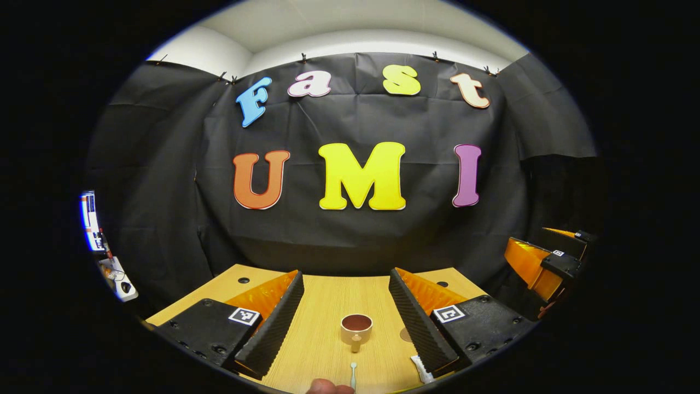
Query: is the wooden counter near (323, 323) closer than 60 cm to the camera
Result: Yep.
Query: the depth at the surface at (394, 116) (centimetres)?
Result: 63.5 cm.
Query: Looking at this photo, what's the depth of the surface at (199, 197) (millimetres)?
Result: 616 mm.
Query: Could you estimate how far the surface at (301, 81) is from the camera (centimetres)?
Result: 61.9 cm.
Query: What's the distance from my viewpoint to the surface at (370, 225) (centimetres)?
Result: 65.4 cm.
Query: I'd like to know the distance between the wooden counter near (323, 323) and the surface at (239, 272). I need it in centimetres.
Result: 43.5 cm.
